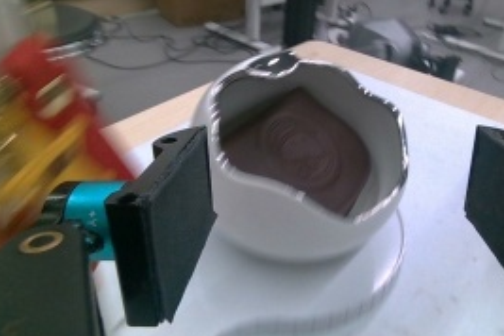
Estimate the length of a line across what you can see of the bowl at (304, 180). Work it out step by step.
Real size ≈ 12.6 cm
Opposite edges: (283, 53), (327, 256)
Apparent size = √((327 - 283)² + (256 - 53)²) = 208 px
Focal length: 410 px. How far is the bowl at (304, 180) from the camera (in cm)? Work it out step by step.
Depth = focal length · real size / apparent size = 410 · 12.6 / 208 = 24.8 cm
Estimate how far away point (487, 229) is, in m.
0.099
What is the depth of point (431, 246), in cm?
29.6
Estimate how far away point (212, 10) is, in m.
2.443
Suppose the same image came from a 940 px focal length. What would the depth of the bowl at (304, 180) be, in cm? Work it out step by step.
Depth = focal length · real size / apparent size = 940 · 12.6 / 208 = 56.9 cm
